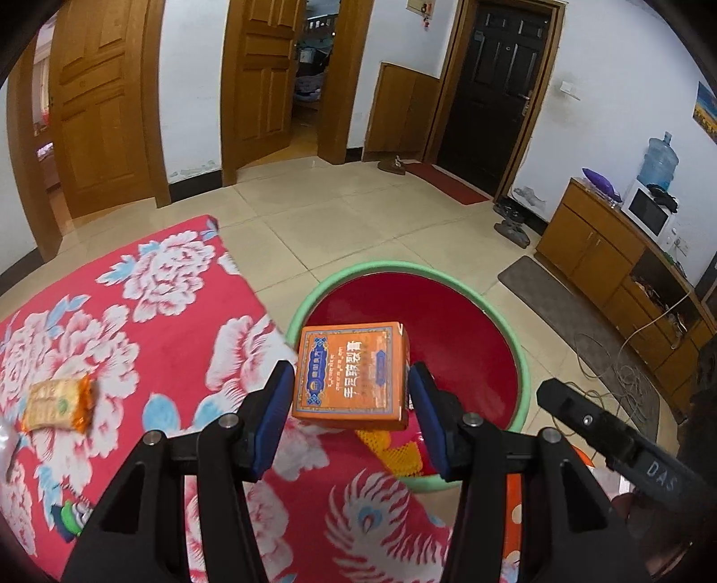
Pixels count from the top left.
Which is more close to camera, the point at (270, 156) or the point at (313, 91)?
point at (270, 156)
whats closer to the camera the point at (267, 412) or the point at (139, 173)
point at (267, 412)
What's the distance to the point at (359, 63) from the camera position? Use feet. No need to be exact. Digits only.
5
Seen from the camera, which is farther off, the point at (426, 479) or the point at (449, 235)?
point at (449, 235)
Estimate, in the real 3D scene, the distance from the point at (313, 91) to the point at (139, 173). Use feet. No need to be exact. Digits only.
8
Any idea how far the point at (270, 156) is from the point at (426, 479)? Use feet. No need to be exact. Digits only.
8
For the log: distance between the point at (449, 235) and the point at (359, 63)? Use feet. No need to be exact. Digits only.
5
